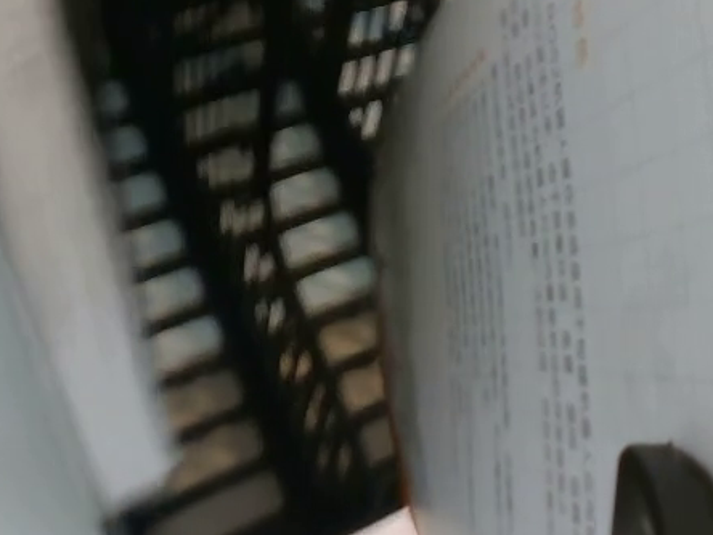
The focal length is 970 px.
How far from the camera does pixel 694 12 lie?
0.11 meters

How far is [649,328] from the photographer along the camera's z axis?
0.389 feet

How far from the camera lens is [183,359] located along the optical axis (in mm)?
400

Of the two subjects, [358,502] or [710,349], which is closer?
[710,349]

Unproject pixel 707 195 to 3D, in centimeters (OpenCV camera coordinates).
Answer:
(3.8, -0.8, 10.6)

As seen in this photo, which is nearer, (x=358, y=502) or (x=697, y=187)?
(x=697, y=187)

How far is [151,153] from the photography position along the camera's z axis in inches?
16.84

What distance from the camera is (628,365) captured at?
0.12 meters

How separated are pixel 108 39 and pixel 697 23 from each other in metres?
0.37

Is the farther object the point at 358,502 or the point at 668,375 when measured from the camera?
the point at 358,502

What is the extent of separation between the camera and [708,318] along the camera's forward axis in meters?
0.10

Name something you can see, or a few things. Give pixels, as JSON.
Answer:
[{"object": "stand", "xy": [236, 191]}]

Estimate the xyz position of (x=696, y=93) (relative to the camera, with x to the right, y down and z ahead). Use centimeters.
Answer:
(3.7, -1.9, 10.7)

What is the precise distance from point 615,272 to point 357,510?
275 millimetres

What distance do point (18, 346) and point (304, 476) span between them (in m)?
0.14

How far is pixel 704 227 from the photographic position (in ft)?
0.35

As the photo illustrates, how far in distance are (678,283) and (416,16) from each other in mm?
390

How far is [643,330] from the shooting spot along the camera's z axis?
0.394ft
